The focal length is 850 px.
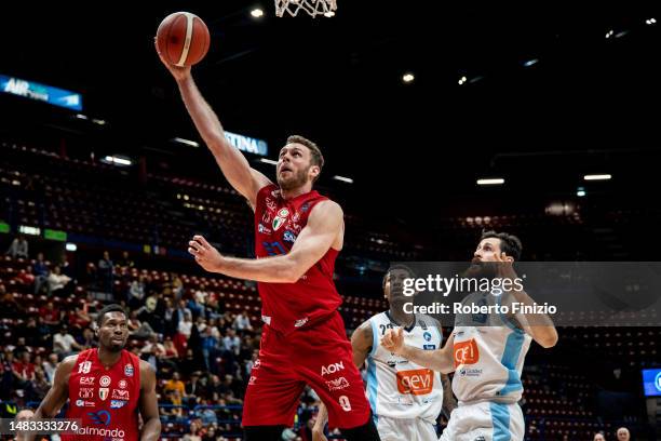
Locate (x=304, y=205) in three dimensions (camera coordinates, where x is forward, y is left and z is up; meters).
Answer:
(4.51, 0.14, 0.08)

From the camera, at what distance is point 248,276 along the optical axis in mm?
3799

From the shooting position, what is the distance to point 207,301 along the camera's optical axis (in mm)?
19594

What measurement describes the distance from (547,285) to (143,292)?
44.2 ft

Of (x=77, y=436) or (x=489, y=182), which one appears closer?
(x=77, y=436)

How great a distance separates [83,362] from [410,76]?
60.5 ft

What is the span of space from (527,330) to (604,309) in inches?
817

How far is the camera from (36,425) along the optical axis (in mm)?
5590

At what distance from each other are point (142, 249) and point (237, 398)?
678 cm

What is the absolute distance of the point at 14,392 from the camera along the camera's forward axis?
12.0 m

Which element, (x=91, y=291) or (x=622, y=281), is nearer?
(x=91, y=291)

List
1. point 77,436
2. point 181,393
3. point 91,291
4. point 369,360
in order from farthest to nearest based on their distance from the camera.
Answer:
point 91,291 → point 181,393 → point 369,360 → point 77,436

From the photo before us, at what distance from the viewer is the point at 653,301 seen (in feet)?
80.4

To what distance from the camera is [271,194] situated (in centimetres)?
463

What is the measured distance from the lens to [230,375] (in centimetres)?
1673

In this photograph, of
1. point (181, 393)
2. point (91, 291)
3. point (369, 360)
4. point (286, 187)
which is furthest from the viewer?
point (91, 291)

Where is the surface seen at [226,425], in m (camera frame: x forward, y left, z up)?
(14.17, 1.73, -3.41)

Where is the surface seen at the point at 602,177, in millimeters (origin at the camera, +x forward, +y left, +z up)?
(29172, -9306, 1462)

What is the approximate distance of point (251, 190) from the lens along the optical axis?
15.4ft

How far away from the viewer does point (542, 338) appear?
4914 millimetres

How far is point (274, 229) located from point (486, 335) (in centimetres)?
158

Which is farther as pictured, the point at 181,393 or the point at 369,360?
the point at 181,393

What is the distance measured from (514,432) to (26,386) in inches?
361
